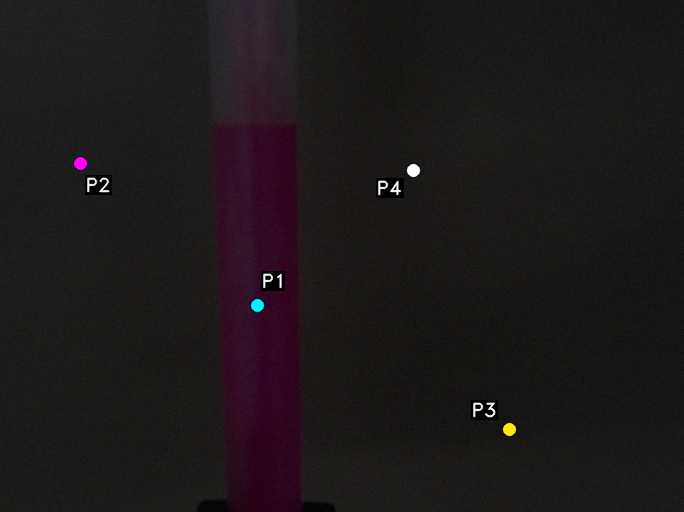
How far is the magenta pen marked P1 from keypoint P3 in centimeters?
Roughly 10.6 cm
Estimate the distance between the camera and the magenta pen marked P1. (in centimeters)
Roughly 13.3 cm
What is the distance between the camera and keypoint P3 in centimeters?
Roughly 20.7 cm
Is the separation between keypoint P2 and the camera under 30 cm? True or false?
True
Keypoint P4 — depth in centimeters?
Roughly 17.8 cm
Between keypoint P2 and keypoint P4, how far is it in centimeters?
Roughly 8.3 cm
